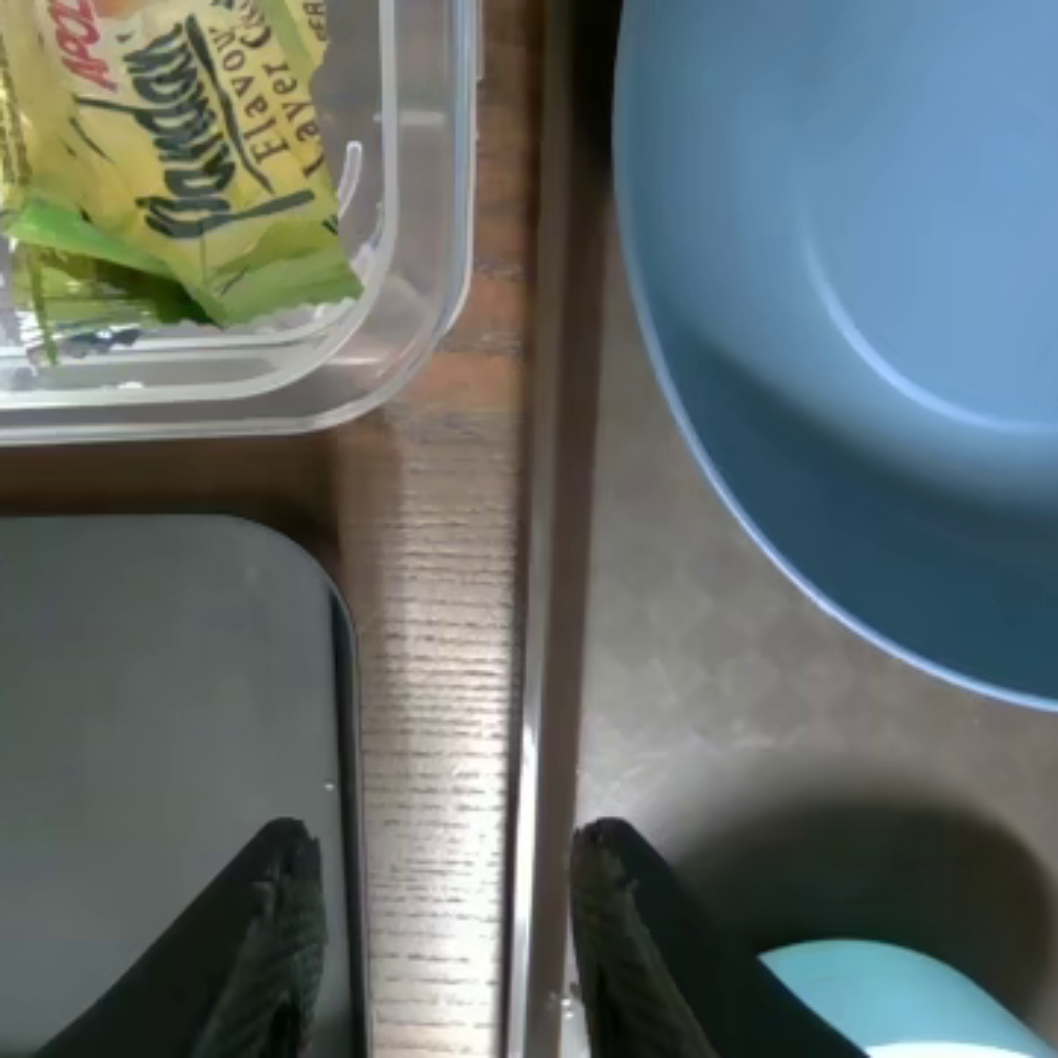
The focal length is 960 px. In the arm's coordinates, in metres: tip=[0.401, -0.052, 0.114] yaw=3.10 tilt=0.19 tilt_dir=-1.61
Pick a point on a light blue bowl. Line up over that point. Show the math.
Light blue bowl: at (997, 216)
Where the gripper would land: (435, 541)
Error right in the image ≈ 0.111 m
Error up in the image ≈ 0.071 m
Image right, in the arm's axes = (cos(yaw), sin(yaw)) = (cos(3.10), sin(3.10)) = (-0.999, 0.042)
Image up, in the arm's axes = (-sin(yaw), cos(yaw)) = (-0.042, -0.999)
Move = error right × image right + error up × image up = 0.111 × (-0.999, 0.042) + 0.071 × (-0.042, -0.999) = (-0.114, -0.066) m
Target = tip + move = (0.401, -0.052) + (-0.114, -0.066) = (0.287, -0.118) m
Length of the move = √((-0.114)² + (-0.066)²) = 0.132 m
Already lined up (within 0.02 m)? 0.132 ≥ 0.02, so no
